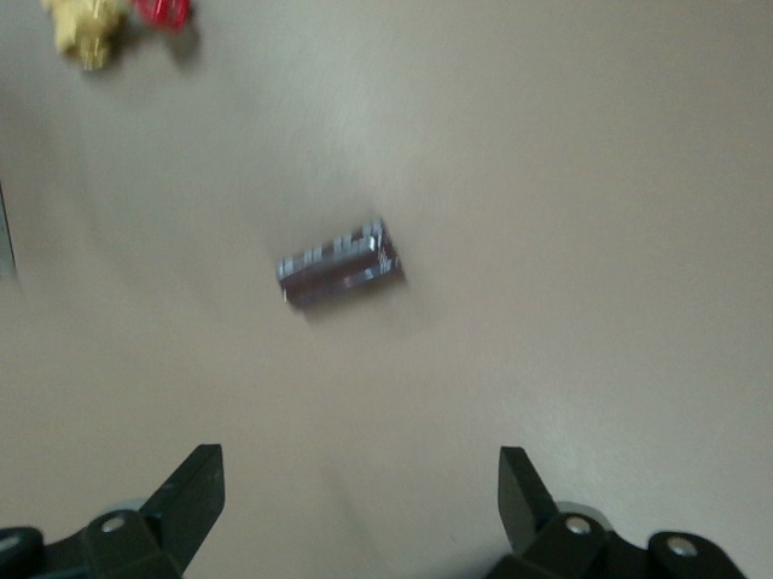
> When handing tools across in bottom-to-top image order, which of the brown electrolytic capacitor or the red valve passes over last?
The red valve
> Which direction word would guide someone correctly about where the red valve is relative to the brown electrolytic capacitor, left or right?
Left
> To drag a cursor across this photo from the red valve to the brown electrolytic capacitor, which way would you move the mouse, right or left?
Right
